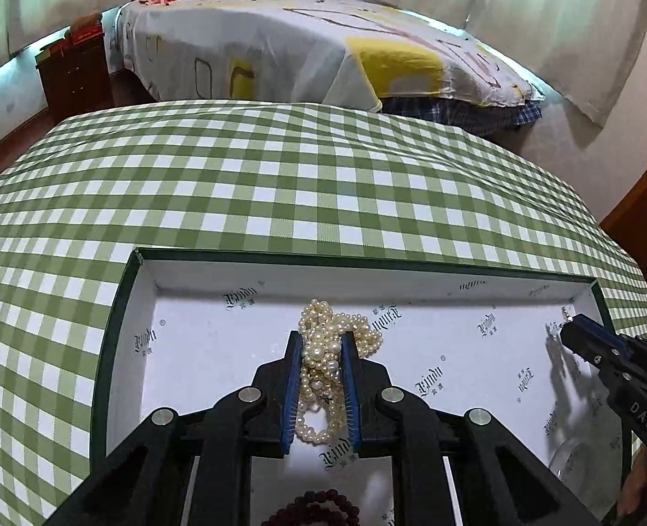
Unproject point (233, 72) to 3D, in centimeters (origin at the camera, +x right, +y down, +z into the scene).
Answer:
(-16.6, -35.5, 42.3)

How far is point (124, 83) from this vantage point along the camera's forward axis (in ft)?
4.133

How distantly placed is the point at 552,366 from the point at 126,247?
0.301 meters

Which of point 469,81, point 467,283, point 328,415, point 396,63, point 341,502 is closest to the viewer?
point 341,502

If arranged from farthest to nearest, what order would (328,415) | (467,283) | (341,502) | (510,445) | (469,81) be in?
(469,81)
(467,283)
(328,415)
(341,502)
(510,445)

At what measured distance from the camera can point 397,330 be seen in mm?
145

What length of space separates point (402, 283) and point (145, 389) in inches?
5.42

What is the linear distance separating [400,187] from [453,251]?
63 mm

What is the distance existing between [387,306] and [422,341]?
0.028m

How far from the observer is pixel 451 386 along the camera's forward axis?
13.2 cm

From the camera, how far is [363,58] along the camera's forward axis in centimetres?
28.0

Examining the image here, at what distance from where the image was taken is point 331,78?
0.991 feet

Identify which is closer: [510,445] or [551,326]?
[510,445]

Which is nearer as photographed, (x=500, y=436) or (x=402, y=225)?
(x=500, y=436)

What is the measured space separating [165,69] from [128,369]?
0.958 metres

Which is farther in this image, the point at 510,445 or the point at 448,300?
the point at 448,300

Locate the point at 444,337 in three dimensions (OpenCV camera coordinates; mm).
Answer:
(68, 42, 147)

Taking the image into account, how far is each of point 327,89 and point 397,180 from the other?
19.5 centimetres

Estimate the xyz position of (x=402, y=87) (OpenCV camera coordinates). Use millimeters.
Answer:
(118, -263, 354)

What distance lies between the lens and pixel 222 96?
0.483 meters

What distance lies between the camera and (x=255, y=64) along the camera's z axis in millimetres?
375

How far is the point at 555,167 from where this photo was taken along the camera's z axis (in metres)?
1.115

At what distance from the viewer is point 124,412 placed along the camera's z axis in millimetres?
86
